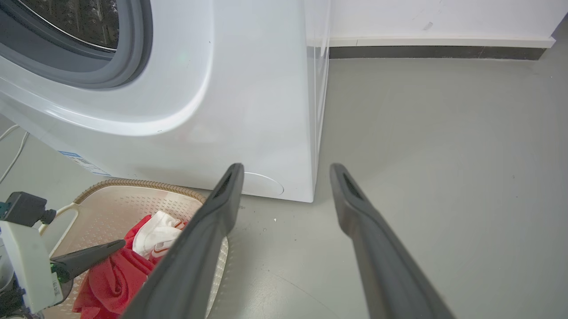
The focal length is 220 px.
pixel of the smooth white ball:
not found
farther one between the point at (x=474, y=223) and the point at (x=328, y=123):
the point at (x=328, y=123)
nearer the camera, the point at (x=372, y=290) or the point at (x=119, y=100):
the point at (x=372, y=290)
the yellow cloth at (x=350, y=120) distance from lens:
not found
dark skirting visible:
yes
